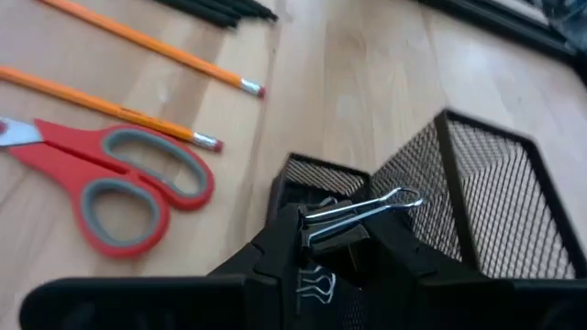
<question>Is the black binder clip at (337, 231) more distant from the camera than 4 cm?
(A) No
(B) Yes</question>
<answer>B</answer>
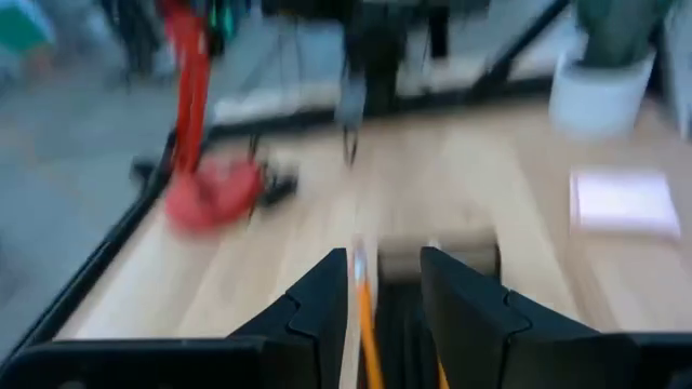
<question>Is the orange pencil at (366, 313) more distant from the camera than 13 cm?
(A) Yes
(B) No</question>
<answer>A</answer>
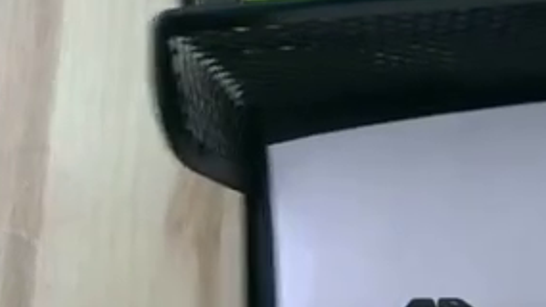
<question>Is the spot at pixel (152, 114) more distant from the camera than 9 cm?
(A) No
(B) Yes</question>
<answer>B</answer>
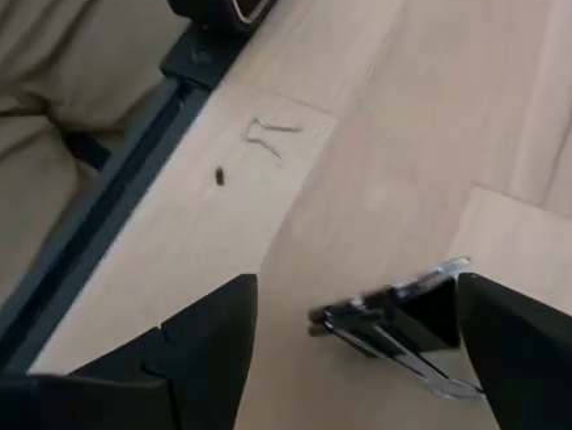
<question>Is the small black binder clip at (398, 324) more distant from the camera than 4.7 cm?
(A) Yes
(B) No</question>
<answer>A</answer>
